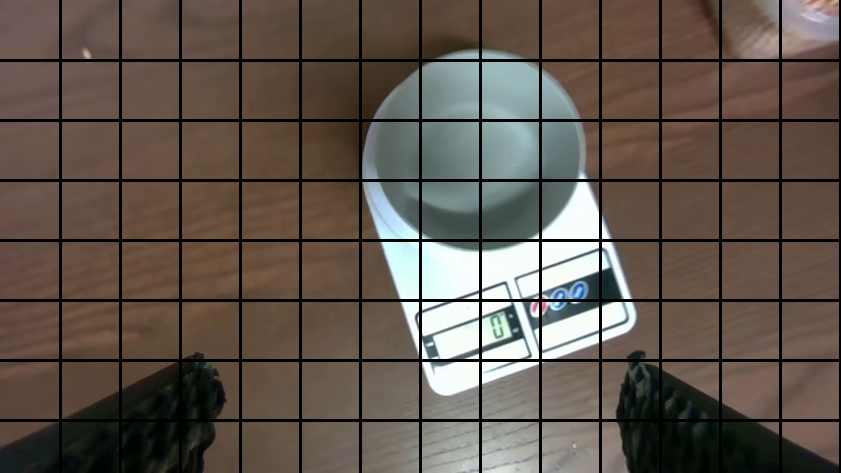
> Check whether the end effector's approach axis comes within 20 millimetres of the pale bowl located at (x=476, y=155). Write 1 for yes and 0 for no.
0
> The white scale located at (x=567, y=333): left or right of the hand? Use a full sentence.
Relative to the end effector, the white scale located at (x=567, y=333) falls on the right.
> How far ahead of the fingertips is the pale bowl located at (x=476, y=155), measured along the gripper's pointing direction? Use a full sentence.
The remaining forward travel before the fingers are even with the pale bowl located at (x=476, y=155) is 212 millimetres.
